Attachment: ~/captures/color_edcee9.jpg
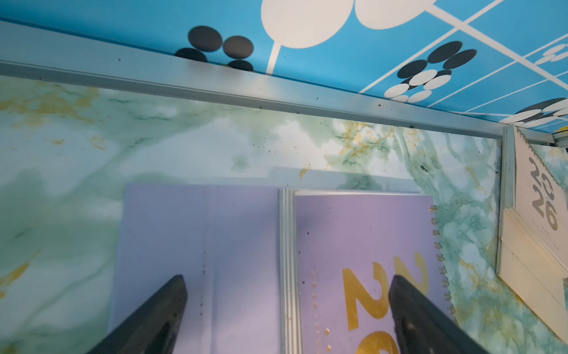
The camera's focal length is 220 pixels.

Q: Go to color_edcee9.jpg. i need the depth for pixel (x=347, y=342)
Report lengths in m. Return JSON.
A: {"estimate_m": 0.135}
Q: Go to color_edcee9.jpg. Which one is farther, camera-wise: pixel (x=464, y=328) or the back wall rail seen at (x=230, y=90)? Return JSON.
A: {"estimate": "pixel (x=464, y=328)"}
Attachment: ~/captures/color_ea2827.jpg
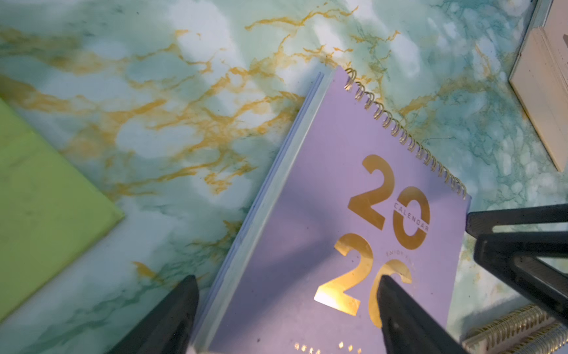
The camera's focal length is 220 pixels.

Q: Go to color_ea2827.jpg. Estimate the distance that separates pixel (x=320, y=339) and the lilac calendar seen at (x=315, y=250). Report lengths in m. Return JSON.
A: {"estimate_m": 0.042}
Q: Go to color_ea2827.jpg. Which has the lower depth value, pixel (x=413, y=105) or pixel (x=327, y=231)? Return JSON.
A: {"estimate": "pixel (x=327, y=231)"}
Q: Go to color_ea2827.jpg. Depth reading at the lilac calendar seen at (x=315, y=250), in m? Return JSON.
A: {"estimate_m": 0.113}
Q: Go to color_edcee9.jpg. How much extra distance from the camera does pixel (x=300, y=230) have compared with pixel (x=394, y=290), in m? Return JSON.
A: {"estimate_m": 0.042}
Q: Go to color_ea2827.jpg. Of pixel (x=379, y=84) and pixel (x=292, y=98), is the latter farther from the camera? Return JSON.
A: {"estimate": false}
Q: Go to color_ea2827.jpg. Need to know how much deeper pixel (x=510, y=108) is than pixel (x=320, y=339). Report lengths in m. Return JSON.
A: {"estimate_m": 0.114}
